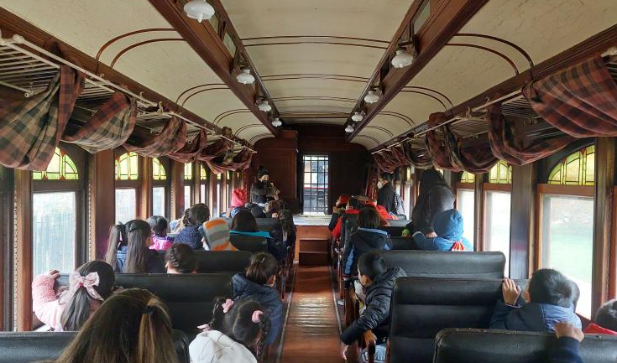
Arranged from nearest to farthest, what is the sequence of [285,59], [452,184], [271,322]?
[271,322] < [285,59] < [452,184]

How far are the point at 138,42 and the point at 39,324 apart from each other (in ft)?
7.37

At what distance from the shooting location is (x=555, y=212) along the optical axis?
374 cm

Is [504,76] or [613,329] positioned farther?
[504,76]

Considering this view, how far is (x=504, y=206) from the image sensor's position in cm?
492

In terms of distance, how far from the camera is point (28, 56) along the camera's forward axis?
2.18 meters

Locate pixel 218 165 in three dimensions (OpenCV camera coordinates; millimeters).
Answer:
(-1596, -282, 7586)

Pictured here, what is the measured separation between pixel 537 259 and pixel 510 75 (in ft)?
6.07

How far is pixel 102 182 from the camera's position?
13.4 ft

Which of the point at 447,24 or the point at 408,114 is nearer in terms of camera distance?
the point at 447,24

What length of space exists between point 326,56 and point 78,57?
3.08 meters

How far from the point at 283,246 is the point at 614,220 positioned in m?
3.71

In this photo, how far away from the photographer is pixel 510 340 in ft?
4.99

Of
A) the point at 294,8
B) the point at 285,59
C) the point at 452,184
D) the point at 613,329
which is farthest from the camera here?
the point at 452,184

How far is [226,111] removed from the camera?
254 inches

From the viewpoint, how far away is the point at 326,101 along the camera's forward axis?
8395mm

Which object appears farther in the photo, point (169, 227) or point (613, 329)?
point (169, 227)

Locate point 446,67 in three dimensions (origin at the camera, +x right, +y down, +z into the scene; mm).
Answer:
(1183, -979, 3589)

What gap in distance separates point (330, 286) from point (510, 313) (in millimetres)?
4926

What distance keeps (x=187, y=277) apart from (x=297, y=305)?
11.1 feet

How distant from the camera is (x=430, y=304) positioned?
7.92ft

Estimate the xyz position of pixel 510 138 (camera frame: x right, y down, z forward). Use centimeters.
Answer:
(154, -32, 315)

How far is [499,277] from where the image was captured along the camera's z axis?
3.60 metres
